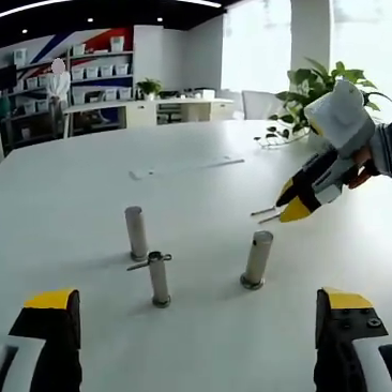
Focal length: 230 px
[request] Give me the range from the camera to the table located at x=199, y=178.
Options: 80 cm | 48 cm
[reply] 48 cm
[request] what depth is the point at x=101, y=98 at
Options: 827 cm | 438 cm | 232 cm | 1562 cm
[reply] 438 cm
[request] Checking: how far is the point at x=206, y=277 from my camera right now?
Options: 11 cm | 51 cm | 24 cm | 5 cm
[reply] 24 cm
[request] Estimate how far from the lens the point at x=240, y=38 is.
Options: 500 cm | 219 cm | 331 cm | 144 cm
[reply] 331 cm
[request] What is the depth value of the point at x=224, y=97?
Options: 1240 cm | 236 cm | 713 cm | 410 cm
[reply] 410 cm
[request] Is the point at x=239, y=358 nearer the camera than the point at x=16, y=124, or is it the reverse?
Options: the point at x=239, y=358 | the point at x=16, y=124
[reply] the point at x=239, y=358
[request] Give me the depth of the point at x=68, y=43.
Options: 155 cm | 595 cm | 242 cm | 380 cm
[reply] 380 cm
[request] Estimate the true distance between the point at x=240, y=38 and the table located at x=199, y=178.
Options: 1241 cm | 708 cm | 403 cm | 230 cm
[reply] 403 cm
